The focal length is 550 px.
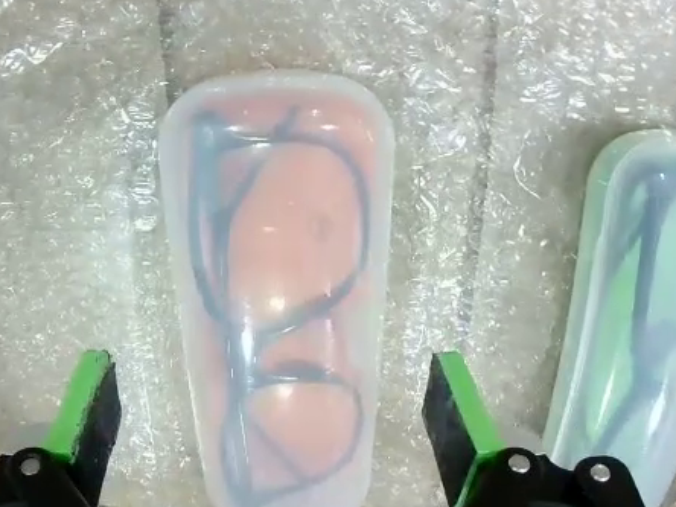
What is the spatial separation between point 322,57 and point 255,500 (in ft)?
0.550

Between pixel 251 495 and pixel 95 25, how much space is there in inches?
7.04

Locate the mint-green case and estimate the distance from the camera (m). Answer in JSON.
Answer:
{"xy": [655, 296], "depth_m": 0.157}

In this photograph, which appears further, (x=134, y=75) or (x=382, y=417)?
(x=382, y=417)

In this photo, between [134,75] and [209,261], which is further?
[209,261]

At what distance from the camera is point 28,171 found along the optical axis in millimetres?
151

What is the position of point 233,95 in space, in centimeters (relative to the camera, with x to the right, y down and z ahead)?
(-2.8, -4.3, 14.3)

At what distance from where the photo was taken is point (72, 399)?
108mm

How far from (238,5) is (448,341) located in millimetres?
124

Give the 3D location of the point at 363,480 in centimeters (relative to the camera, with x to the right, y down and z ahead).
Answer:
(1.2, 9.2, 21.1)

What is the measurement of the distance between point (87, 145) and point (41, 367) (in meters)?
0.094

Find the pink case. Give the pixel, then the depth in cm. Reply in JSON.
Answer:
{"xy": [274, 296], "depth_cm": 17.0}

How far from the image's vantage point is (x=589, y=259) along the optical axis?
155 millimetres

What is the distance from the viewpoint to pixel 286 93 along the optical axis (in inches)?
5.66

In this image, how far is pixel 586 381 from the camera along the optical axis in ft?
0.544

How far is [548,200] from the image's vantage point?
161 mm

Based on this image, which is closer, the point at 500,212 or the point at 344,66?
the point at 344,66

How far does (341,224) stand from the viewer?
6.40 inches

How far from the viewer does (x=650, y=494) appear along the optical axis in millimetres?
190
